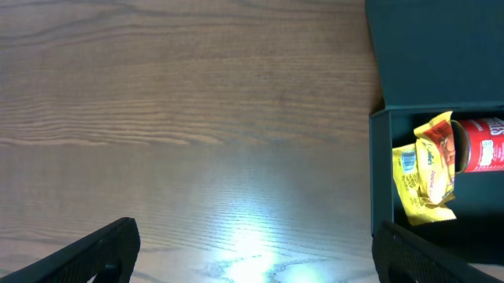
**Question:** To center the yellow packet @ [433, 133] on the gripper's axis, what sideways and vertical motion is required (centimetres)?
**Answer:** 22.0 cm right, 5.4 cm down.

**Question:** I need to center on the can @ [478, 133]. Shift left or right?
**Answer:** Right.

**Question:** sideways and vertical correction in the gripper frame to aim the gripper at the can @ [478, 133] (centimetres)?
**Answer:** 25.9 cm right, 4.7 cm down.

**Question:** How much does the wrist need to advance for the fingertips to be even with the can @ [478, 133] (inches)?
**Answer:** 7.7 in.

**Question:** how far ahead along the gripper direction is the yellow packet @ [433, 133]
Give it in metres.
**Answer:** 0.212 m.

